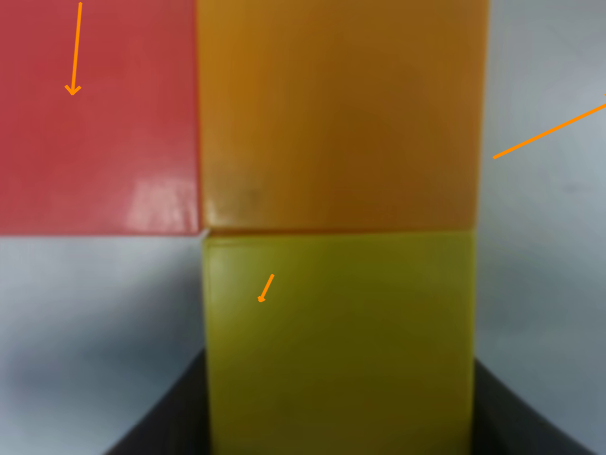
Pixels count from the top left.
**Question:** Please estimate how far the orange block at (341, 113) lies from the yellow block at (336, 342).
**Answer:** About 0.035 m

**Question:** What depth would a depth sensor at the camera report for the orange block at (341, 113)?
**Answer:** About 0.085 m

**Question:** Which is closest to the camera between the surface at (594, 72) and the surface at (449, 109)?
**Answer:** The surface at (449, 109)

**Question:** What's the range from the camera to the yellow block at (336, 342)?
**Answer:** About 0.088 m

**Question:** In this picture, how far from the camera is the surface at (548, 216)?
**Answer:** About 0.118 m

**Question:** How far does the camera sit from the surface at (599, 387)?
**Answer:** About 0.098 m

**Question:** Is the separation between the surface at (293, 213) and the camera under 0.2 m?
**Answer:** Yep

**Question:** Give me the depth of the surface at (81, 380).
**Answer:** About 0.103 m

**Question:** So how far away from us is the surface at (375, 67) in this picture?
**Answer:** About 0.083 m

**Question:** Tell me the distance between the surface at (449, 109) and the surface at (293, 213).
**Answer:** About 0.028 m

